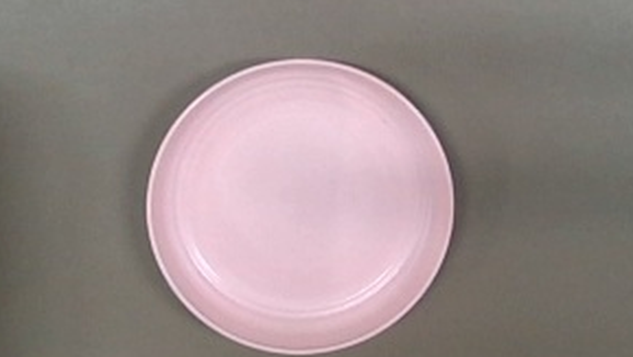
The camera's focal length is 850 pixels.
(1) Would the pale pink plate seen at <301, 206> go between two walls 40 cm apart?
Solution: yes
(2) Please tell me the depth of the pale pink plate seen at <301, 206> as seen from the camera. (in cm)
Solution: That's 56.9 cm.
